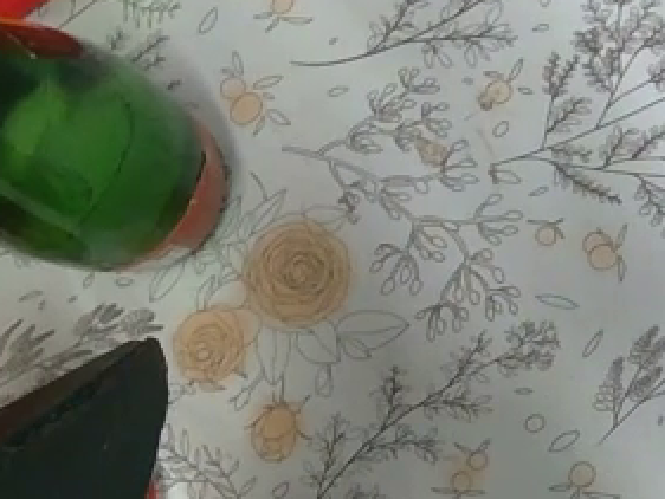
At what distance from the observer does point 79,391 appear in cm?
12.6

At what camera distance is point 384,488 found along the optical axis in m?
0.318

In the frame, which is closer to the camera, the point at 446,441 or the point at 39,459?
the point at 39,459

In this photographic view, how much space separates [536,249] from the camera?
0.316m

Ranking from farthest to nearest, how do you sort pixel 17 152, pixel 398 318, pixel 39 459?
pixel 398 318 > pixel 17 152 > pixel 39 459

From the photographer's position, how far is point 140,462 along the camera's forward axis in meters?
0.144

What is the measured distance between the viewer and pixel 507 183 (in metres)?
0.322

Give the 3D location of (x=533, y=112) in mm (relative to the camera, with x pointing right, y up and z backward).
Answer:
(72, 49, -324)

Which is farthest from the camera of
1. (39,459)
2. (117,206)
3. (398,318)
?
(398,318)

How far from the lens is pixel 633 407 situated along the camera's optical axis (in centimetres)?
30.0

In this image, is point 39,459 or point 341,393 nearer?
point 39,459

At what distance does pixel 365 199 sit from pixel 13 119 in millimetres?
133

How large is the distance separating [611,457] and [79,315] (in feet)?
0.654

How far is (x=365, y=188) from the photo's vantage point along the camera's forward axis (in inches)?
13.20

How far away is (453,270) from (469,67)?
74mm

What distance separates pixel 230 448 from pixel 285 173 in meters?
0.100

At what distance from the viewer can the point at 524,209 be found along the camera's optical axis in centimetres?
31.9

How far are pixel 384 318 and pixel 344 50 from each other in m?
0.101

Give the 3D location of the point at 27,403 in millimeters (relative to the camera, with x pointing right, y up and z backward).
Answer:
(-39, -20, -123)

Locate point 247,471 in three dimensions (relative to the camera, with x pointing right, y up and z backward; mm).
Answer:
(-29, -78, -331)

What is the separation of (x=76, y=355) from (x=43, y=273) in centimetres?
3.5

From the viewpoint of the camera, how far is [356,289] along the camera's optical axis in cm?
33.1

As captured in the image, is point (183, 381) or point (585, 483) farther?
point (183, 381)
